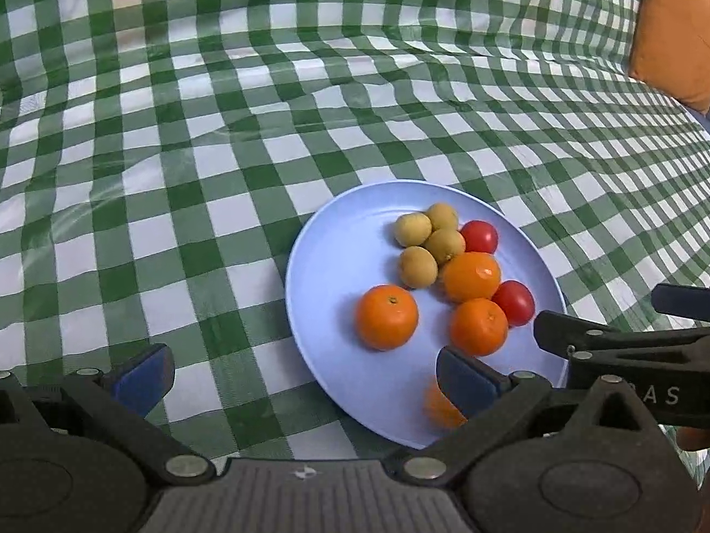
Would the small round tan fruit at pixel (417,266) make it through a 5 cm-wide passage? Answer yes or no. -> yes
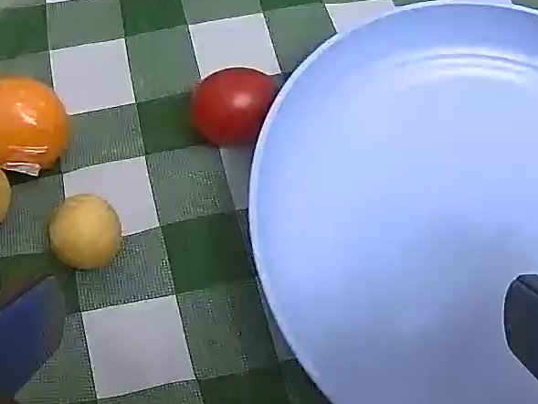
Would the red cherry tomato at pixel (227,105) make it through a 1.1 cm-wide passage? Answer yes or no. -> no
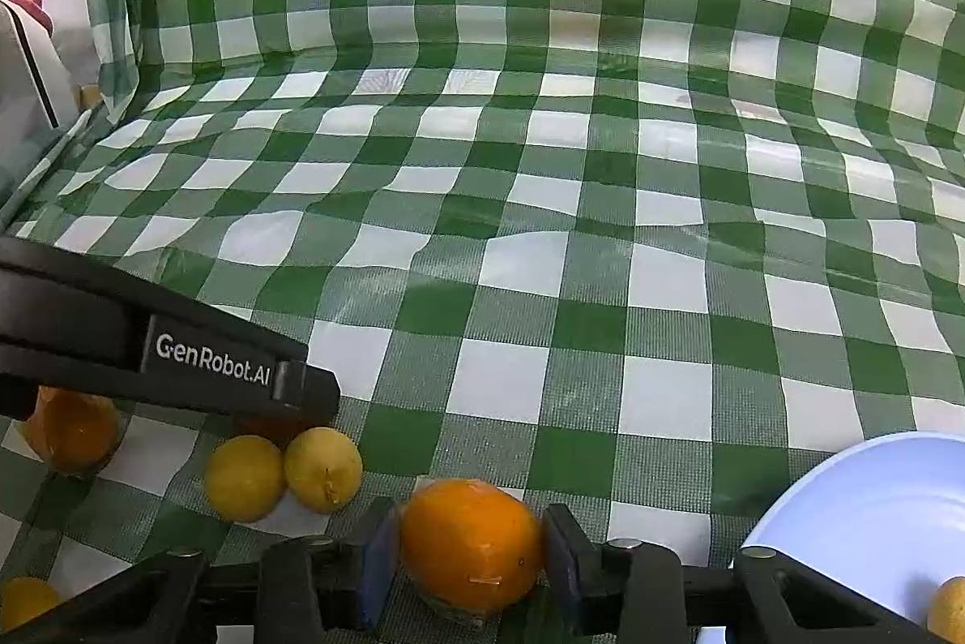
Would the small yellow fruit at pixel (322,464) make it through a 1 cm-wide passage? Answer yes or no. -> no
